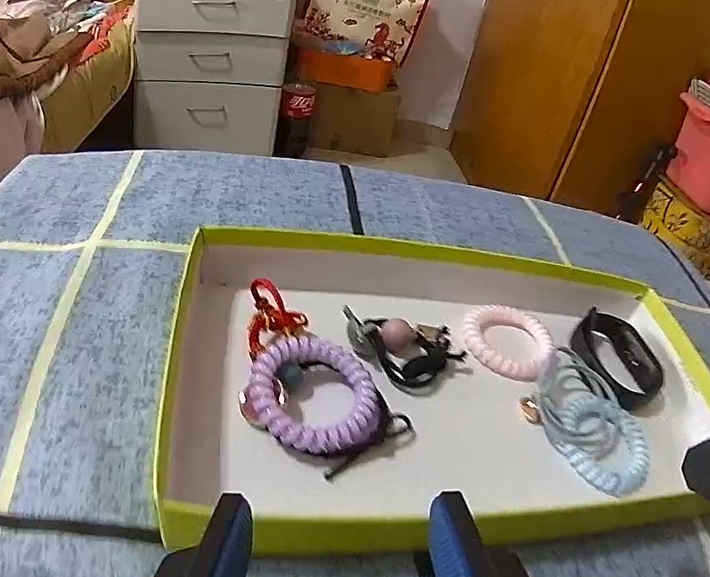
Prompt: Would you say the spot at x=438, y=380 or the spot at x=405, y=300 is farther from the camera?
Response: The spot at x=405, y=300

Prompt: Would you say the spot at x=610, y=212 or the spot at x=427, y=16 is farther from the camera?
Response: The spot at x=427, y=16

Prompt: Would you say the spot at x=453, y=80 or the spot at x=350, y=466 is farther from the camera?
Response: The spot at x=453, y=80

Prompt: Distance of the spot at x=367, y=199 from the lens? Use cm.
Response: About 35.6 centimeters

